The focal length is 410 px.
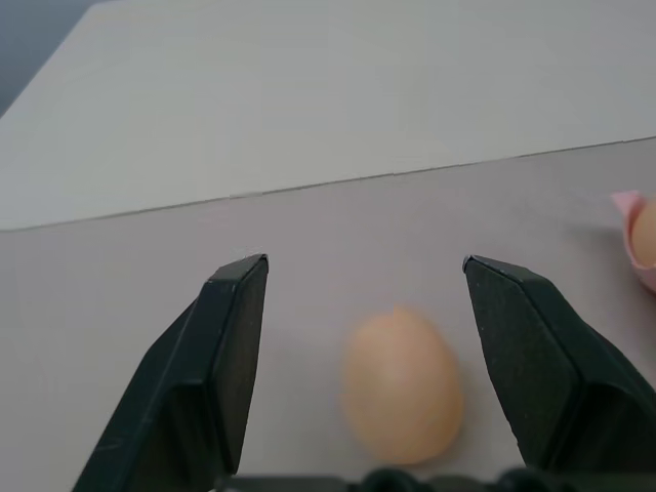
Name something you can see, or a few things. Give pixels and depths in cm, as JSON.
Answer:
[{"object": "egg", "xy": [400, 385], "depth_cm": 11.5}]

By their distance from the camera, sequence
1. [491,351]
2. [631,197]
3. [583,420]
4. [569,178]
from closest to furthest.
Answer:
[583,420] → [491,351] → [631,197] → [569,178]

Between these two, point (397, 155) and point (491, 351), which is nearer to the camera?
point (491, 351)

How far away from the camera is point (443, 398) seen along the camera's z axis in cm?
11.4

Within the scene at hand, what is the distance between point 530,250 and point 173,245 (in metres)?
0.17

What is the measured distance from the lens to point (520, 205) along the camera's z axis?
19.1 cm

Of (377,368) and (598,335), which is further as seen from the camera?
(377,368)

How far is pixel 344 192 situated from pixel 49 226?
0.18m

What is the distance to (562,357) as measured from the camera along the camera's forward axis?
2.46 inches

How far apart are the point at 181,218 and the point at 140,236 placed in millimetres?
24

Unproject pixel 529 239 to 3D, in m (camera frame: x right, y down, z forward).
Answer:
(0.088, -0.004, 0.177)

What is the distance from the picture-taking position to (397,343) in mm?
122

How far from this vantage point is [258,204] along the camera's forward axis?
21.6cm

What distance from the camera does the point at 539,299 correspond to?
2.84 inches

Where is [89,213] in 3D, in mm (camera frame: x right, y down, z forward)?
(-141, -20, 236)

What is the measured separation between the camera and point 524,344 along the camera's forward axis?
73 millimetres

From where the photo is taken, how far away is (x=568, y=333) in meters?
0.07

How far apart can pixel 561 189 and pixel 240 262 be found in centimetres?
17.1
